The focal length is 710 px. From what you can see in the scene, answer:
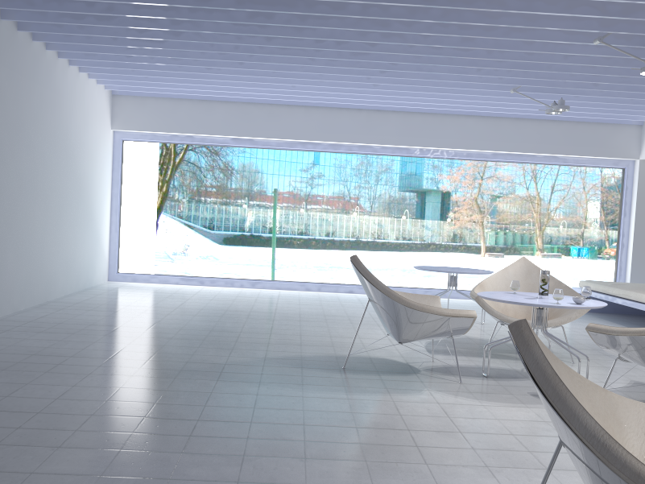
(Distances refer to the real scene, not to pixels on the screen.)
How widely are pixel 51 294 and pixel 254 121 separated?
353 cm

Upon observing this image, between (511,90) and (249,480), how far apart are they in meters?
5.94

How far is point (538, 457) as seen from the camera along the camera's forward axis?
309 cm

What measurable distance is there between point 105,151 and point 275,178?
2915mm

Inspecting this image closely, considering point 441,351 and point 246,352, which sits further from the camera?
point 441,351

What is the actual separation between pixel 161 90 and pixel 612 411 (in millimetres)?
7867

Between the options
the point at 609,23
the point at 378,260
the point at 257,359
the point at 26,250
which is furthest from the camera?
the point at 378,260

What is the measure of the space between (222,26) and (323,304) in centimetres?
351

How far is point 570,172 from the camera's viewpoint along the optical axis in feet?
37.3

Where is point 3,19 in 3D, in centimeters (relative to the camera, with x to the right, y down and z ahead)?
(-259, -180, 580)

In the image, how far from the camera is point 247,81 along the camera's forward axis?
7.96m

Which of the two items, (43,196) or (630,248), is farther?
(630,248)

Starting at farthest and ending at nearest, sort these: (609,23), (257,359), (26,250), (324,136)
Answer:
(324,136)
(26,250)
(609,23)
(257,359)

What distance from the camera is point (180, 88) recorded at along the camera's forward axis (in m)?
8.63

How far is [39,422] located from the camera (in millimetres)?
3175

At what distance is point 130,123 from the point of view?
934 centimetres

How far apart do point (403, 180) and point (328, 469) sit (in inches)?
346

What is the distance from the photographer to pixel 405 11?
205 inches

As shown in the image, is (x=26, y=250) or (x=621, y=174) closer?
(x=26, y=250)

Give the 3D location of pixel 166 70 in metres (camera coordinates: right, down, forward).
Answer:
(-1.65, -1.81, 7.58)

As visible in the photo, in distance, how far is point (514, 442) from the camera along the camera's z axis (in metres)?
3.28

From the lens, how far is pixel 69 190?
25.4ft

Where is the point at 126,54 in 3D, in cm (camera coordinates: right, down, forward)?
(-188, -180, 687)
